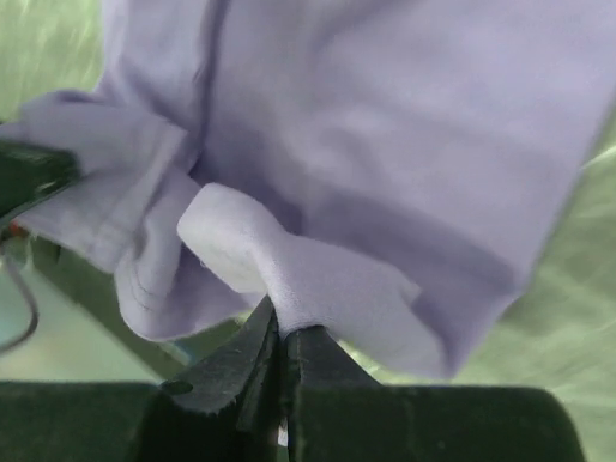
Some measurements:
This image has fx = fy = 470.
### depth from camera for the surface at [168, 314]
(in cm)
~21.2 cm

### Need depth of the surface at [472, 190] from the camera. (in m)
~0.181 m

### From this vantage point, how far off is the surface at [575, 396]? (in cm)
~19.5 cm

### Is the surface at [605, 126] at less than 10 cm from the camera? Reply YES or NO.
NO

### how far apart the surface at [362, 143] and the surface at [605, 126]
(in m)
~0.090 m

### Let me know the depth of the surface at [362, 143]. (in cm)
~20.4 cm

